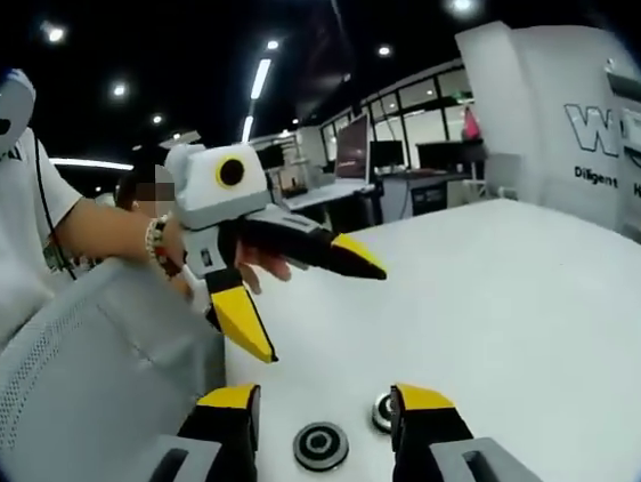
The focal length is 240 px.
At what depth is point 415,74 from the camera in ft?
9.721

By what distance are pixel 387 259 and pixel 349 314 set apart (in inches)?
7.36

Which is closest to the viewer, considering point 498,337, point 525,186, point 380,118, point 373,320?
point 498,337

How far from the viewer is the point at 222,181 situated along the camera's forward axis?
179 mm

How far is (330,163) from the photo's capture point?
518.6cm

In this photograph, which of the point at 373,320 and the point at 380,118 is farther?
the point at 380,118

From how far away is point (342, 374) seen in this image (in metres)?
0.217

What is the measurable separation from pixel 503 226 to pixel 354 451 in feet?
2.198

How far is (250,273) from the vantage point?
252 mm

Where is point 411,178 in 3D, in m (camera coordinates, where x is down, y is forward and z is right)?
(-0.591, 2.076, 0.830)

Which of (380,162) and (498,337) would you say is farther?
(380,162)

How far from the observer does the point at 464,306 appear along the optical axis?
0.903 ft

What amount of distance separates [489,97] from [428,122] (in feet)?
5.916

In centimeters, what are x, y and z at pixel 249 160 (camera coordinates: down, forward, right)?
(-7.0, 19.2, -6.0)

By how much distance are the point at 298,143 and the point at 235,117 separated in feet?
4.995

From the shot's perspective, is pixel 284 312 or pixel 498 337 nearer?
pixel 498 337

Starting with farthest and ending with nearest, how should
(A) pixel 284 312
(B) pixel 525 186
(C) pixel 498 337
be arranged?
(B) pixel 525 186
(A) pixel 284 312
(C) pixel 498 337

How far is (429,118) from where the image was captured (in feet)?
10.656

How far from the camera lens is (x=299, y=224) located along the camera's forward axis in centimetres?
20.4

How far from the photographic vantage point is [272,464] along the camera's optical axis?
0.416 feet

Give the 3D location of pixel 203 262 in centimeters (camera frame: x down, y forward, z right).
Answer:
(1.4, 16.4, -8.7)

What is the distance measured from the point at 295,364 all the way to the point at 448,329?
184 mm

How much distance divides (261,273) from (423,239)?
37.8 cm
